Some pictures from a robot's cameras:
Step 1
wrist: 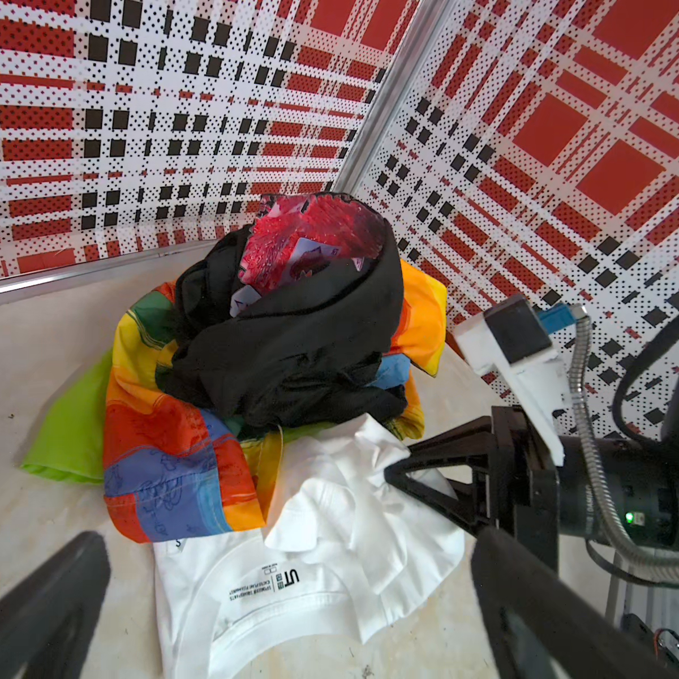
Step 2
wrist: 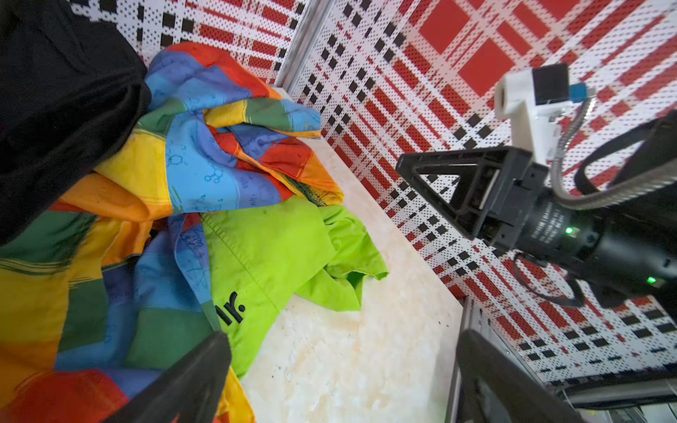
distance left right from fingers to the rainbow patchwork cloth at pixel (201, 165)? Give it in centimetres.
left 13
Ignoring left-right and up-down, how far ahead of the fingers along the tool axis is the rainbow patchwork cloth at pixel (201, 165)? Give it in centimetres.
16
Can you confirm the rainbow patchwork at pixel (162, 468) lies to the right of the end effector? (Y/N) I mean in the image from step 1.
N.
